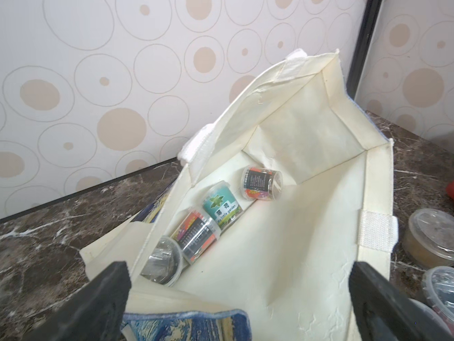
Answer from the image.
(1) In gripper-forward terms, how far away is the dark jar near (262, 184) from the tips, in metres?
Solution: 0.292 m
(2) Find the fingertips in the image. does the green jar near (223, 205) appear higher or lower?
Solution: higher
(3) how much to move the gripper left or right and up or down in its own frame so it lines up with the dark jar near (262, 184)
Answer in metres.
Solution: 0.044 m right; 0.169 m down
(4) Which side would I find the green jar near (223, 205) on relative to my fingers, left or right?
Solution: left
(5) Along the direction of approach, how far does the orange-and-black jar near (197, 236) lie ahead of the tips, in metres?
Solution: 0.204 m
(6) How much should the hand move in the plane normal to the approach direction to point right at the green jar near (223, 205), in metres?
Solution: 0.027 m left; 0.184 m down
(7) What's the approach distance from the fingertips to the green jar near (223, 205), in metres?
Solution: 0.254 m
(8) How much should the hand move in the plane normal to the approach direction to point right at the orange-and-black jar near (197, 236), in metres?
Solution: 0.068 m left; 0.202 m down
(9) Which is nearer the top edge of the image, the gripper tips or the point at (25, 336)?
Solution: the gripper tips
